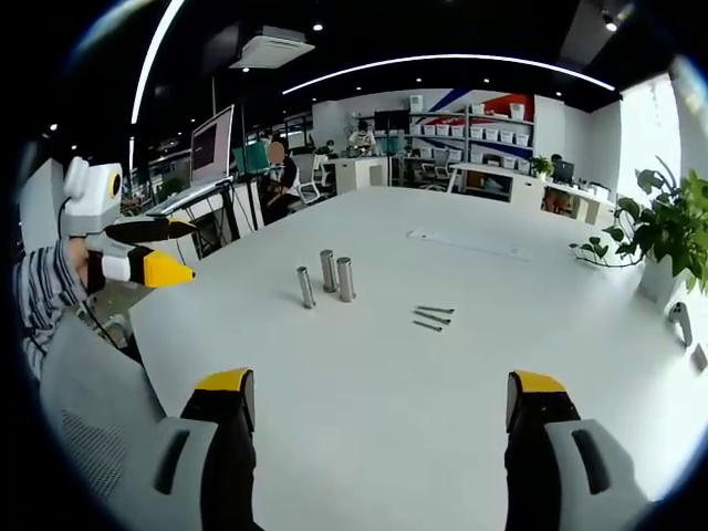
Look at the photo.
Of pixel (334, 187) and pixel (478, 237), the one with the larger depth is pixel (334, 187).
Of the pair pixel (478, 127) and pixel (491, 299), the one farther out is pixel (478, 127).
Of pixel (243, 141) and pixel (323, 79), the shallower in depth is pixel (243, 141).
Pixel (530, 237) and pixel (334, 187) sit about 3.61 m from each other.
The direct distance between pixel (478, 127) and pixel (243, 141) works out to 4.52 m.
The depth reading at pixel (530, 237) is 0.55 m.
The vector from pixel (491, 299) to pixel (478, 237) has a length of 0.26 m.
